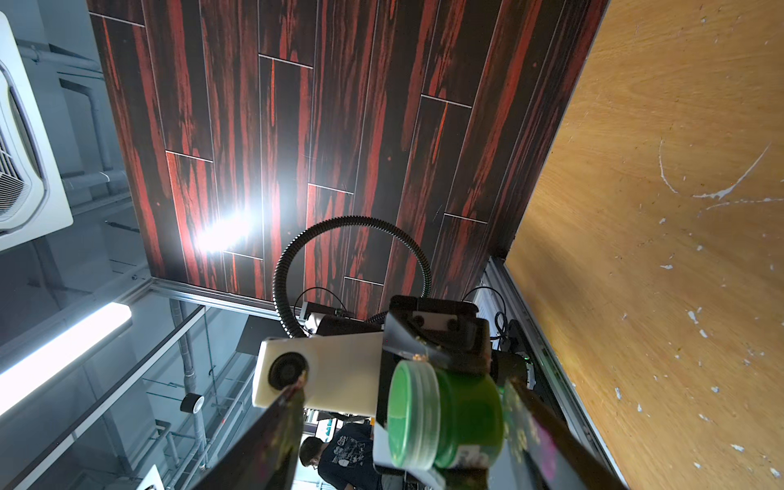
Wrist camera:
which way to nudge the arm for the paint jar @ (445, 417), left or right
Right.
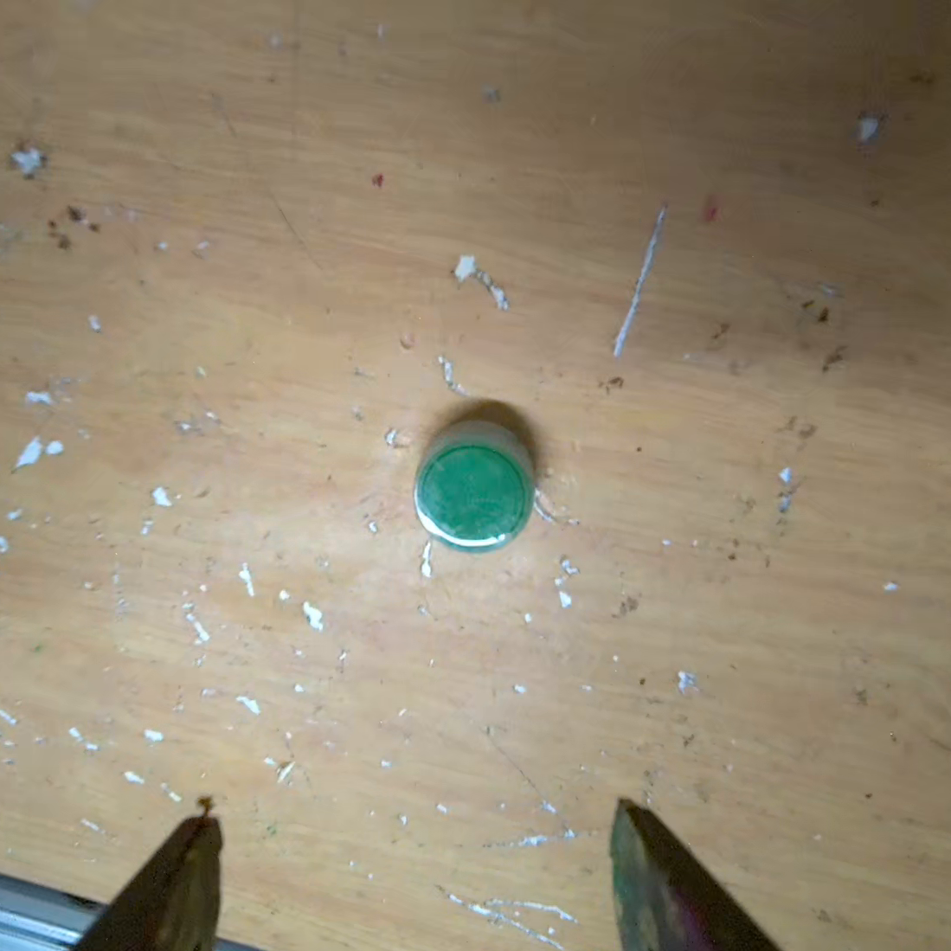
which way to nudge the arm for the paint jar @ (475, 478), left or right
Right.
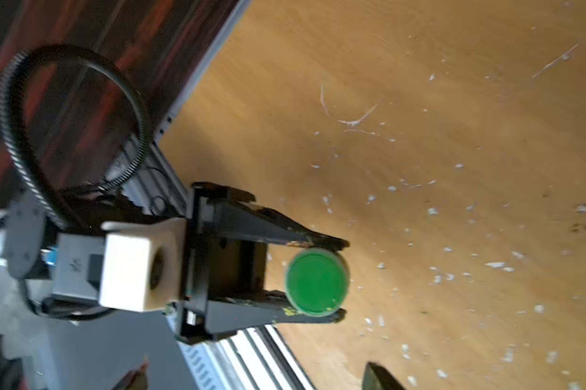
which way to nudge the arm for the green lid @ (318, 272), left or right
Right.
